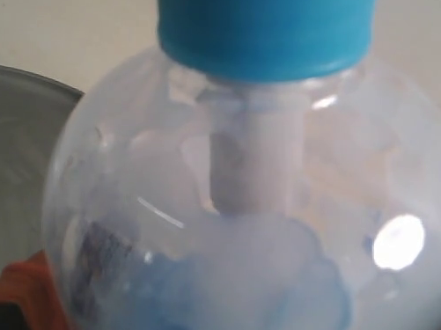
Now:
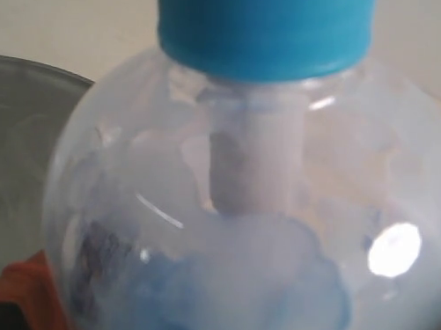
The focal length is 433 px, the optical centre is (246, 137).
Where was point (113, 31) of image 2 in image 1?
[82, 33]
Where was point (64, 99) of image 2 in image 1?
[32, 98]
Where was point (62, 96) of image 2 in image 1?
[30, 94]
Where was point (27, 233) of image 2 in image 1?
out of view
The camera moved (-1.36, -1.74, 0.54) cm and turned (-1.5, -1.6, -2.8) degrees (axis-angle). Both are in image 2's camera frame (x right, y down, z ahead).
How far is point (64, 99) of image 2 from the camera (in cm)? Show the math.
Same point in image 1: (32, 98)
Lens distortion: small
With the camera's turn undone = (32, 98) rotated by (1.5, 1.6, 2.8) degrees = (49, 77)
Shift in y = 77 − 99 = -22 px
Pixels from centre = 77 − 137 = -60 px
Depth = (focal length × move down − pixels from centre × move ahead) ÷ shift = (433 × (-1.74) − (-60) × 0.54) ÷ (-22) = (-753.42 − (-32.4)) ÷ (-22) = -721.02 ÷ (-22) = 32.8 cm
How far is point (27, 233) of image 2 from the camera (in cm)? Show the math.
Same point in image 1: out of view, so can't triangulate
Estimated depth ≈ 25.0 cm
